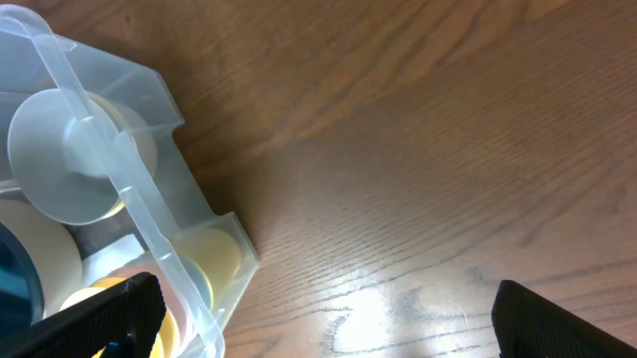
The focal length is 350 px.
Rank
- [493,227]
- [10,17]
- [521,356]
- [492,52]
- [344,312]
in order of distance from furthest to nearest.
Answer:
[344,312] > [493,227] > [492,52] > [10,17] > [521,356]

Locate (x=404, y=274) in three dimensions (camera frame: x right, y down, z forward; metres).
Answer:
(0.084, 0.093, 0.336)

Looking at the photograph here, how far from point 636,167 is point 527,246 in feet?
0.349

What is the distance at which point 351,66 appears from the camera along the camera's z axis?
0.311 meters

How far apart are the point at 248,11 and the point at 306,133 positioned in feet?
0.406

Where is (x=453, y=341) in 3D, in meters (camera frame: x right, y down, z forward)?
(0.134, 0.161, 0.339)

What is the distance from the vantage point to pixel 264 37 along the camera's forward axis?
0.321 m

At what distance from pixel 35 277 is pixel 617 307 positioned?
52.8cm

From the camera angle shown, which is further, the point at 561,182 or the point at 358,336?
the point at 358,336

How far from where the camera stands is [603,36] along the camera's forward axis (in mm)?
269

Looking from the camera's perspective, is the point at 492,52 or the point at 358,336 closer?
the point at 492,52

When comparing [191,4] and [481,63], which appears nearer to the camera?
[481,63]

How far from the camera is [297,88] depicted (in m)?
0.324

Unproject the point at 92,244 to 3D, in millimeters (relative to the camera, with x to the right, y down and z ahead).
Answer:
(-259, 75, 398)

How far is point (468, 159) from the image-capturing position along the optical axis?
0.306 meters

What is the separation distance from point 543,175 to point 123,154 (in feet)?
1.081

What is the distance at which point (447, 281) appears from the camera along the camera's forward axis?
0.329 metres

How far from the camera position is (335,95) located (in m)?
0.318

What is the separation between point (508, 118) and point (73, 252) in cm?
45.3

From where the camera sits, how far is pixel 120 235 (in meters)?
0.389

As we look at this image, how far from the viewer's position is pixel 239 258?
0.327 m

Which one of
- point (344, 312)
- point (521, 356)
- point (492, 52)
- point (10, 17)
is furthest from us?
point (344, 312)

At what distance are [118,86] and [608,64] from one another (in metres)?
0.408
